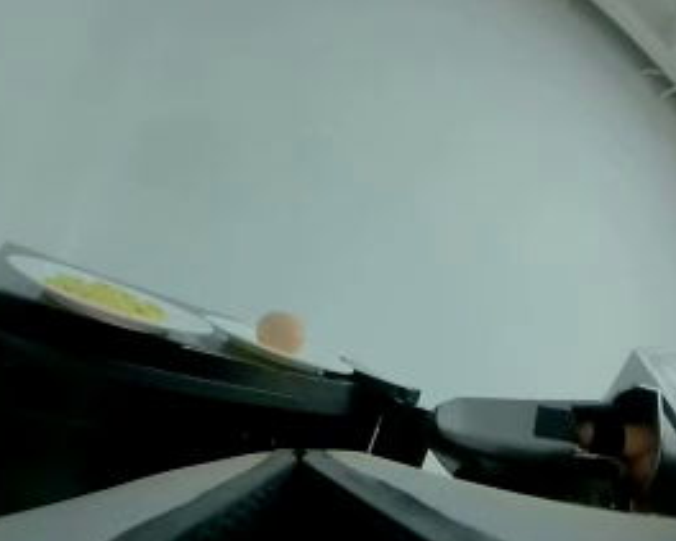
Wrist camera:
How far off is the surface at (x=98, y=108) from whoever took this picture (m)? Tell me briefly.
0.83 meters from the camera.
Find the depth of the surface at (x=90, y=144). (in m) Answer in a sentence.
The depth is 0.83 meters.
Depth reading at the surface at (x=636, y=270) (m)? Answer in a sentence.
Its depth is about 1.47 meters.
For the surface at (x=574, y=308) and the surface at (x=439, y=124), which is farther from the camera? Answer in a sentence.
The surface at (x=574, y=308) is further away.
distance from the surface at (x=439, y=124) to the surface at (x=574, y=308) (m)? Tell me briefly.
About 0.84 meters.
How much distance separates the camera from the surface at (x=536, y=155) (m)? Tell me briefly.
1.29 meters or so.
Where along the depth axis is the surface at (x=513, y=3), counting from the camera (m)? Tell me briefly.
Depth: 1.29 meters.
